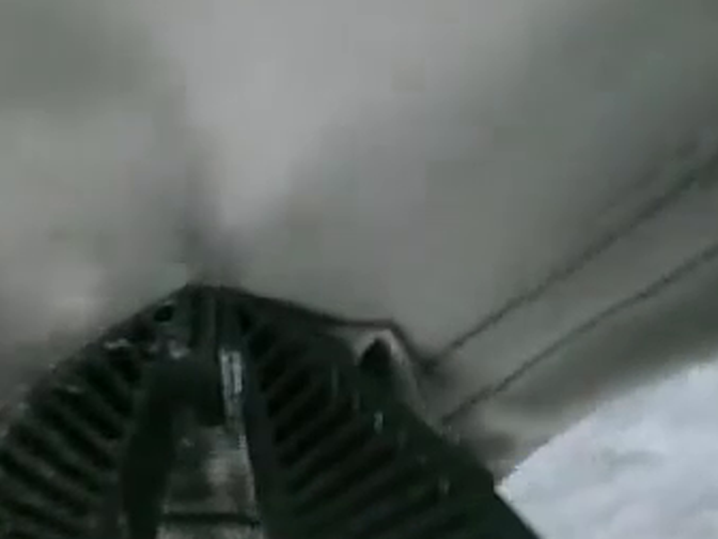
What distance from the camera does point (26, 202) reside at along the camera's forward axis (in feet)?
0.423

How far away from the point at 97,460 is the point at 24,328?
0.048 m

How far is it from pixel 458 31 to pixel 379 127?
1.5 cm

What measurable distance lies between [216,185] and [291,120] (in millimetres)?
14

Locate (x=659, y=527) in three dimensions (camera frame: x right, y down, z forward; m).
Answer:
(0.048, 0.042, 0.168)

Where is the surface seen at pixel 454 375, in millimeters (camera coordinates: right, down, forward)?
(13, 15, 139)

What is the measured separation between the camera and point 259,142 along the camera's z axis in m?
0.118

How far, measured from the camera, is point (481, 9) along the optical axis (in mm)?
106

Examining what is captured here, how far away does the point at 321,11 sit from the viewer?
108 mm

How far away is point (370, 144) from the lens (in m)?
0.117

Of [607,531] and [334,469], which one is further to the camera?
[607,531]

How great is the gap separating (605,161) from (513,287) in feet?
0.070

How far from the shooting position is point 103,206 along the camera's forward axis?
0.419 ft

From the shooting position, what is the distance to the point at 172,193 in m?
0.125

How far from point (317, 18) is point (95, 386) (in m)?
0.050

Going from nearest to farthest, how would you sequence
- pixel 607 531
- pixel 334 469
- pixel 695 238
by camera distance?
pixel 334 469 < pixel 695 238 < pixel 607 531

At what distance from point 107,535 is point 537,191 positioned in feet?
0.209

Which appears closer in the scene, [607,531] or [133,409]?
[133,409]

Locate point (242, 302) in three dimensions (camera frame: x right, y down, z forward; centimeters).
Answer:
(-1.6, 0.4, 13.0)

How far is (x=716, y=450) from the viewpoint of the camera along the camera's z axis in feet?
0.495

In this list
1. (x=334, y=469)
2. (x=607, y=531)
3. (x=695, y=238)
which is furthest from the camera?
(x=607, y=531)

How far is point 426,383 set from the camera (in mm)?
141
